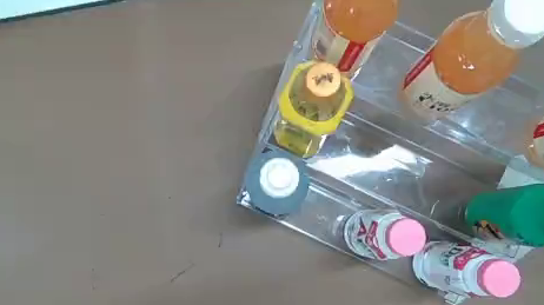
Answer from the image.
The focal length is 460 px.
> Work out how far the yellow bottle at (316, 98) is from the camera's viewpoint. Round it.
Estimated at 15 inches.
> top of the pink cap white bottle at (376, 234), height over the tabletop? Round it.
Its top is 8 inches up.
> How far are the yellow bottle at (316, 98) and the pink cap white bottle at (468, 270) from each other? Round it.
Just about 11 inches.
